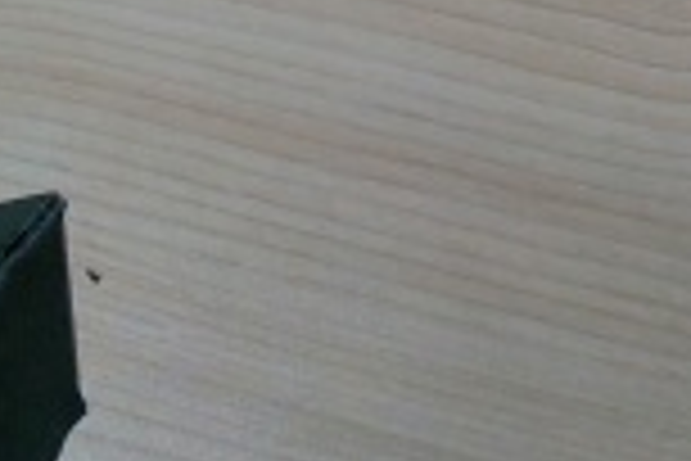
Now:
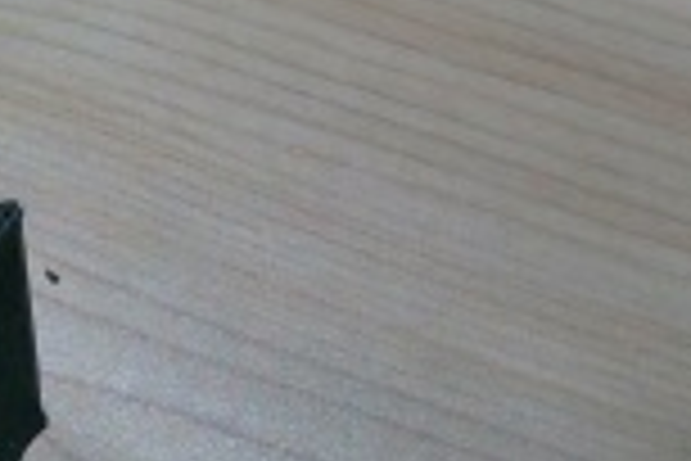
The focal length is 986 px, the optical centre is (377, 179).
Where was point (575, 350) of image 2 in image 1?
[440, 411]
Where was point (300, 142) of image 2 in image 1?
[197, 247]
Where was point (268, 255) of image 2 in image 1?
[171, 347]
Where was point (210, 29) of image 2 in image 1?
[116, 153]
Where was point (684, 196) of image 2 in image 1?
[531, 272]
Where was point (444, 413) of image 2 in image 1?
out of view
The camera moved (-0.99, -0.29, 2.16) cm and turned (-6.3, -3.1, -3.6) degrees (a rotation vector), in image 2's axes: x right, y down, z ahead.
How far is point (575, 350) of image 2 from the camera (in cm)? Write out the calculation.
Match in image 1: (440, 411)
Lens distortion: small
Without the rotation = (440, 411) rotated by (6.3, 3.1, 3.6) degrees = (481, 305)
Disparity in x = 481 - 575 = -94 px
Pixels from centre = 481 - 377 = 104 px
Depth = (focal length · move right - pixels from centre · move ahead) / disparity = (986 · (-0.99) - 104 · 2.16) / (-94) = (-976.14 - 224.64) / (-94) = -1200.78 / (-94) = 12.8 cm
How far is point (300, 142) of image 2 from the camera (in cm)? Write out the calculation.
Match in image 1: (197, 247)
Lens distortion: small
Without the rotation = (197, 247) rotated by (6.3, 3.1, 3.6) degrees = (251, 129)
Disparity in x = 251 - 300 = -49 px
Pixels from centre = 251 - 377 = -126 px
Depth = (focal length · move right - pixels from centre · move ahead) / disparity = (986 · (-0.99) - (-126) · 2.16) / (-49) = (-976.14 - (-272.16)) / (-49) = -703.98 / (-49) = 14.4 cm
